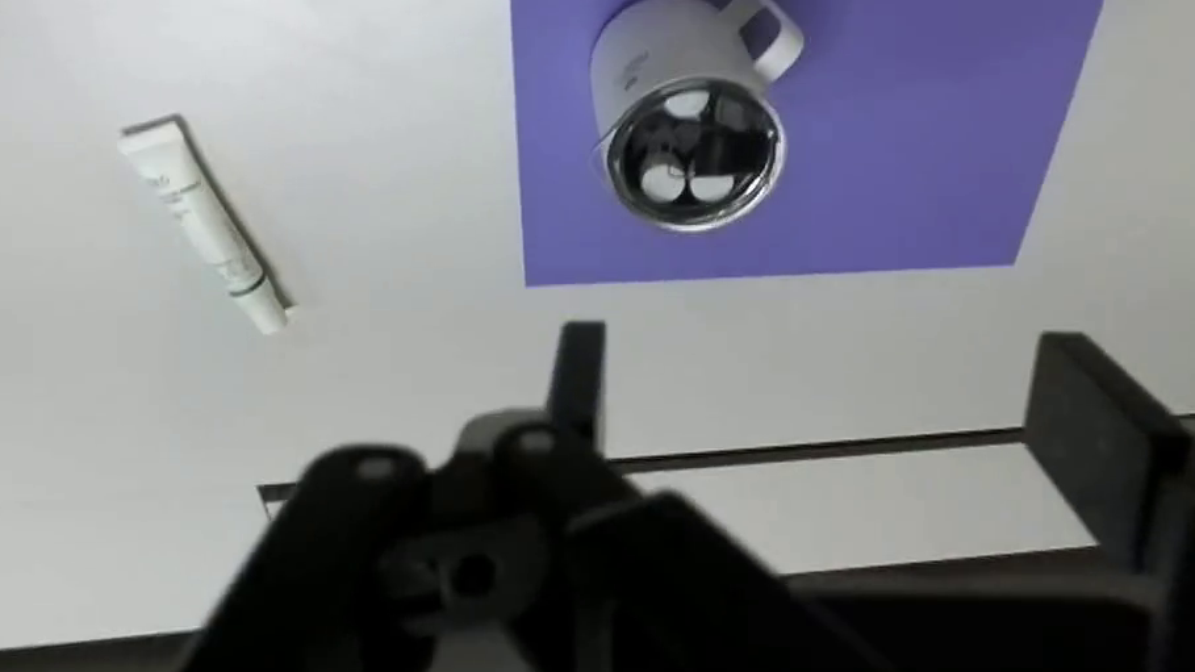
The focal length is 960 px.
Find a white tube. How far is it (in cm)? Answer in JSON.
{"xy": [201, 216], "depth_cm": 53.4}
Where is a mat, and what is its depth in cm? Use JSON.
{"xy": [931, 74], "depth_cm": 55.4}
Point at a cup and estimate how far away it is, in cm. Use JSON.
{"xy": [656, 49], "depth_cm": 45.1}
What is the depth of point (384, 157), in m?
0.545
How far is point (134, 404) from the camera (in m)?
0.636
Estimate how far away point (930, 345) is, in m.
0.697
